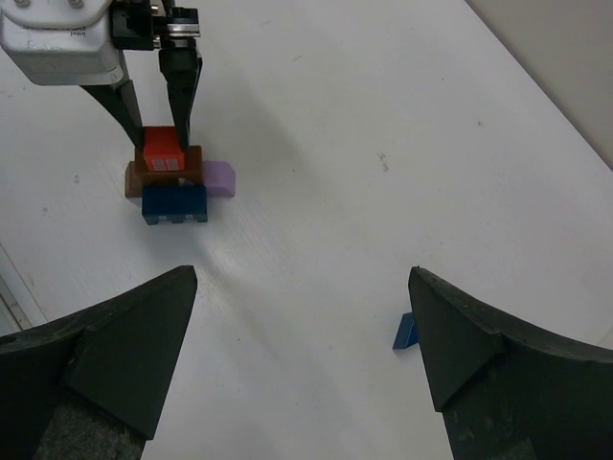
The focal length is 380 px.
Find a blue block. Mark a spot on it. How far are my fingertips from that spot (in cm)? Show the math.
Where the fingertips would meet: pixel (300, 275), depth: about 14.9 cm
Blue block: pixel (175, 205), depth: about 36.1 cm
Ahead = object depth - fingertip depth = 36.1 - 14.9 = 21.2 cm
Right of the fingertips: about -12.8 cm
Down from the fingertips: about -4.0 cm
Total distance = sqrt(ahead^2 + right^2 + down^2) = sqrt(21.2^2 + (-12.8)^2 + (-4.0)^2) = 25.1 cm
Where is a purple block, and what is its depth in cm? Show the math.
Location: (220, 176)
Opposite edges: (219, 161), (219, 196)
Span in pixels = 196 - 161 = 35 px
Real span: about 3.7 cm
Depth = focal length * real span / span in pixels = 380 * 3.7 / 35 = 40.2 cm
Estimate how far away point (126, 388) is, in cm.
9.6
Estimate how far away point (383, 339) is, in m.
0.397
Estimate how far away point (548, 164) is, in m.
0.526
